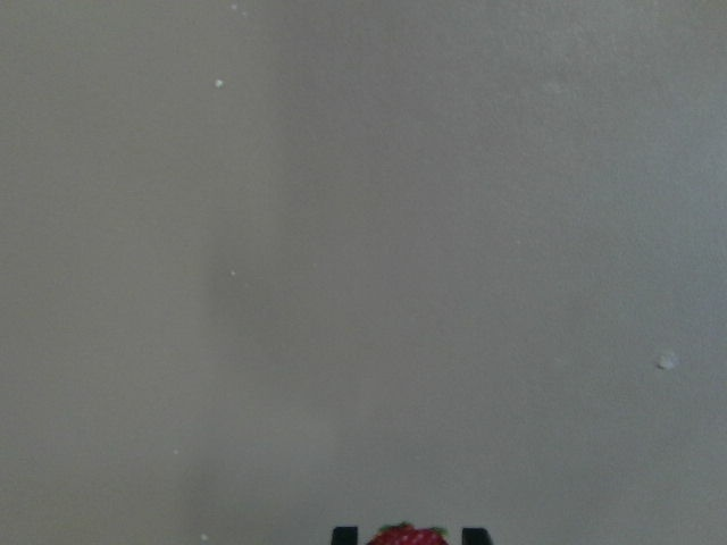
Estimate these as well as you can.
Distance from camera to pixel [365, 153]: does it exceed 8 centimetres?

yes

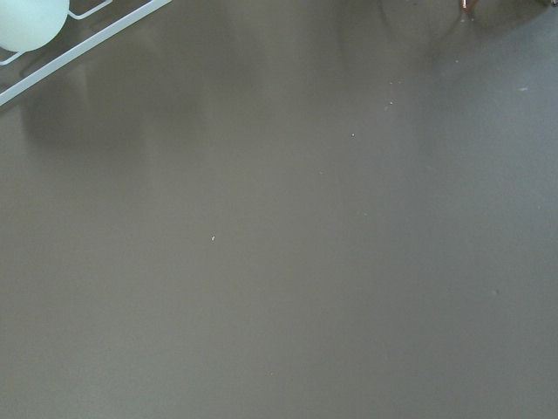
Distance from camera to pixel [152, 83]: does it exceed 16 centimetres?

yes

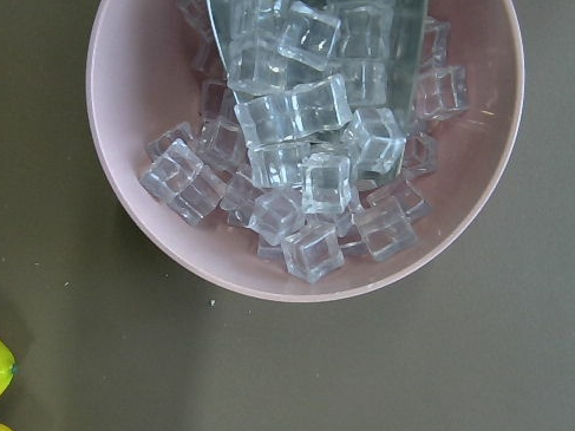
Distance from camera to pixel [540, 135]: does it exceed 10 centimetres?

yes

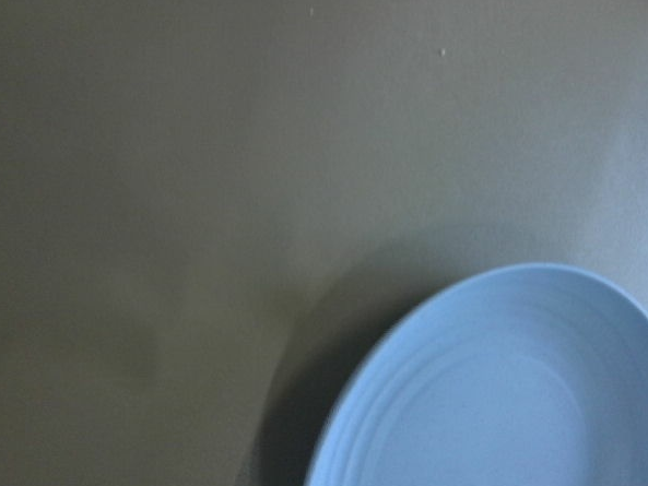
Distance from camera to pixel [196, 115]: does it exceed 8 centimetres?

yes

